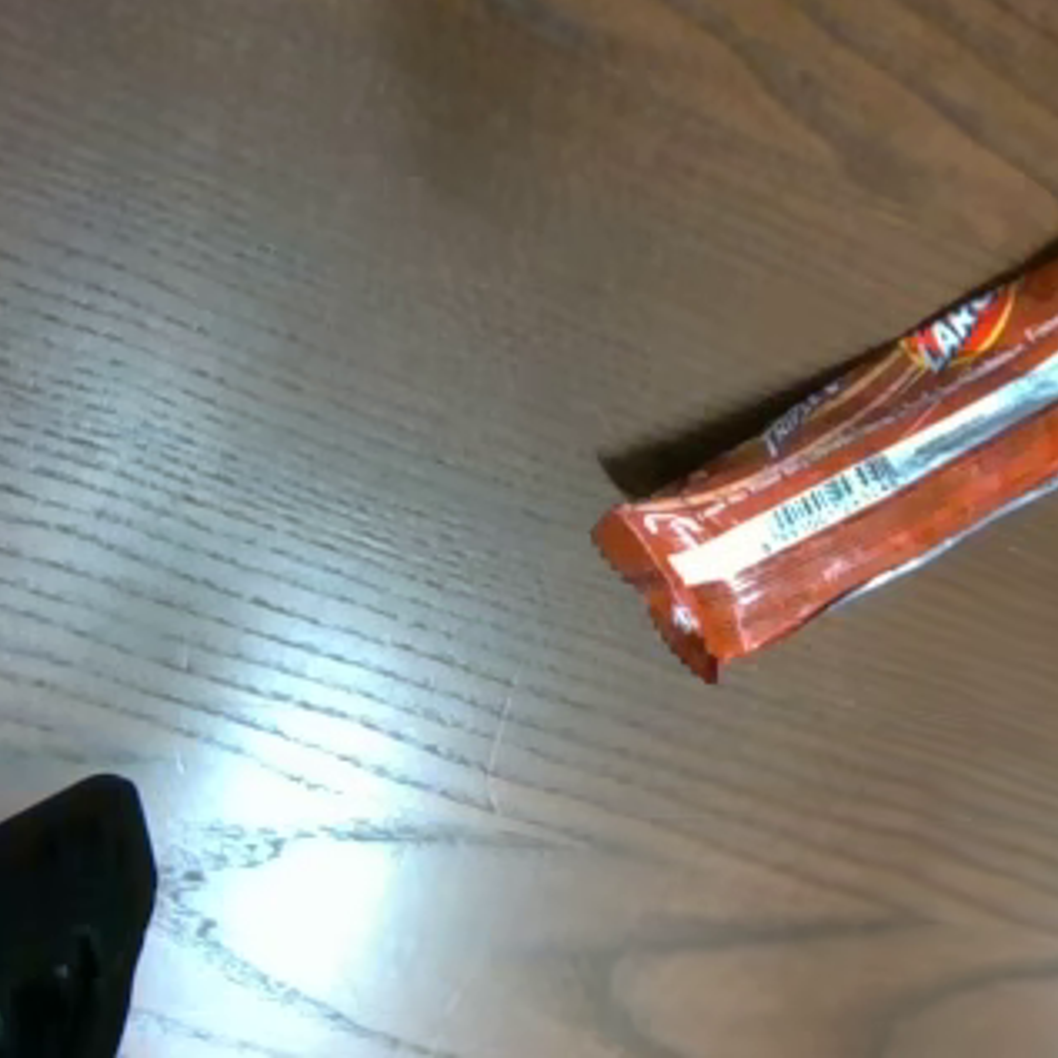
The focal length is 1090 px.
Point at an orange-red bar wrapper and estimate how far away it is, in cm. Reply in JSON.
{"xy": [996, 402], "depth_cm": 24.4}
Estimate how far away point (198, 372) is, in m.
0.226
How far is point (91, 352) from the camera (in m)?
0.220
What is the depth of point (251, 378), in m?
0.229
